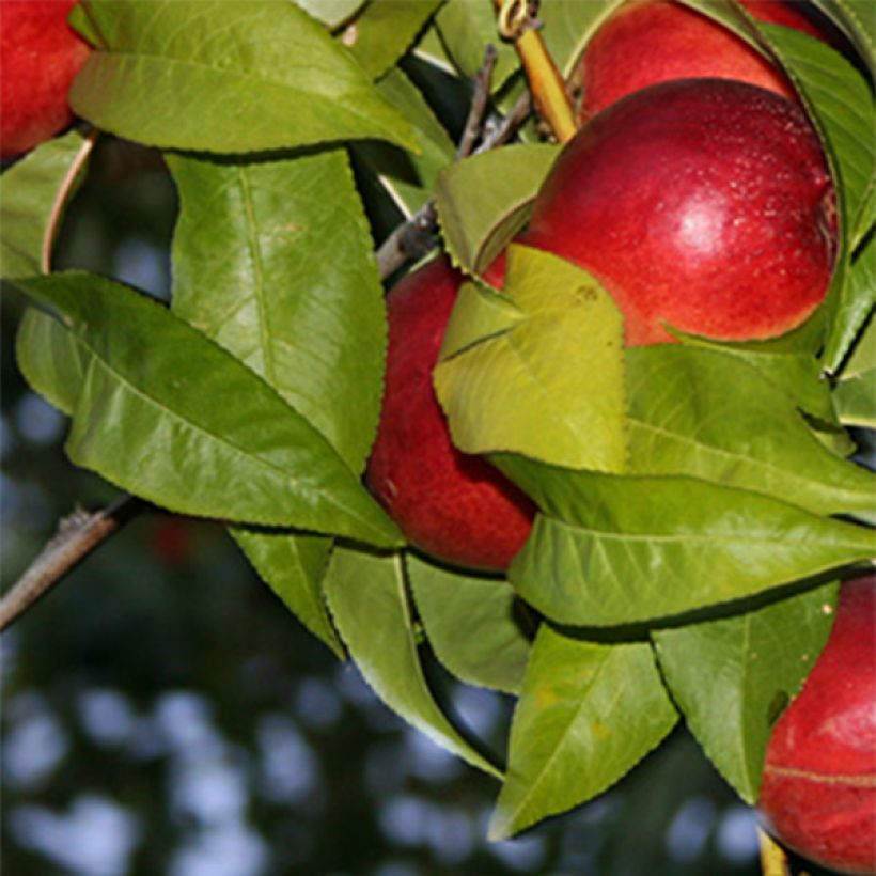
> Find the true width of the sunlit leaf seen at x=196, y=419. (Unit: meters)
0.035m
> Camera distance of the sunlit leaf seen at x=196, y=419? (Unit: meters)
0.667m
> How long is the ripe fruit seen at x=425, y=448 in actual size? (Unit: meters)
0.064m
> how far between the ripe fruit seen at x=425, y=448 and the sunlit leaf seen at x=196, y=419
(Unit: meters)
0.056m
